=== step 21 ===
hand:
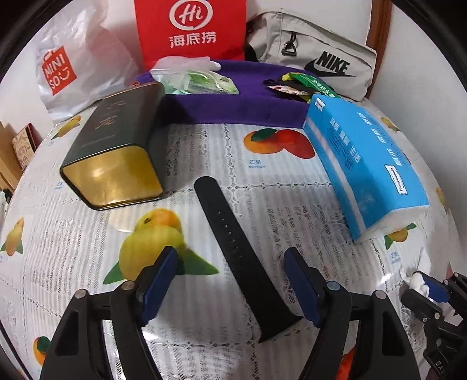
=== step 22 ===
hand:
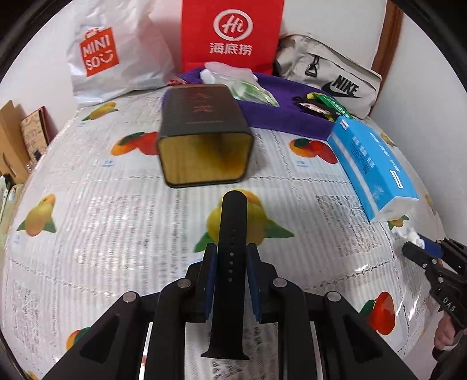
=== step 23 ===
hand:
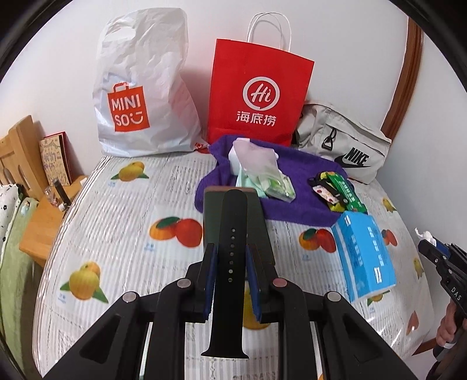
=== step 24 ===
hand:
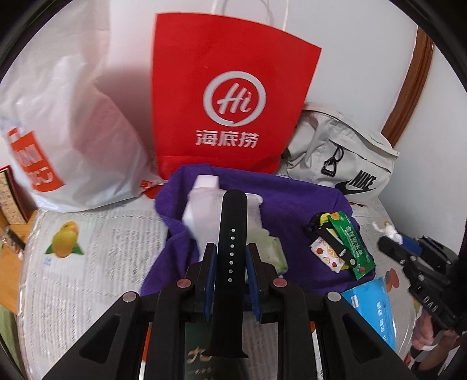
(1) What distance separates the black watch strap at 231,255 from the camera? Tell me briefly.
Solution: Roughly 4.8in.
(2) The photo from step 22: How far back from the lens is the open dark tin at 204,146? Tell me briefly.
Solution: Maybe 5.5in.
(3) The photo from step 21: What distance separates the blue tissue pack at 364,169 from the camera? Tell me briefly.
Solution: Approximately 4.2in.
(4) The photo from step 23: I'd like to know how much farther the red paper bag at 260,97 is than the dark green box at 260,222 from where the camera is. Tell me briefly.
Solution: Around 5.1in deeper.
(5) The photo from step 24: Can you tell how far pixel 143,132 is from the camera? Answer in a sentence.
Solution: I'd estimate 11.3in.
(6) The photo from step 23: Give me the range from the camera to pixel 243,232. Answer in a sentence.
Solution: It's about 5.2in away.
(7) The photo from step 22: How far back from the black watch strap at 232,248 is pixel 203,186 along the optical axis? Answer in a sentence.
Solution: Pixel 203,186 sits 2.1in further back.
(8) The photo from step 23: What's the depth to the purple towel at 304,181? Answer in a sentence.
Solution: That's 15.8in.
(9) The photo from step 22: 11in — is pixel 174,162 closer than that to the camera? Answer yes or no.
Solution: yes
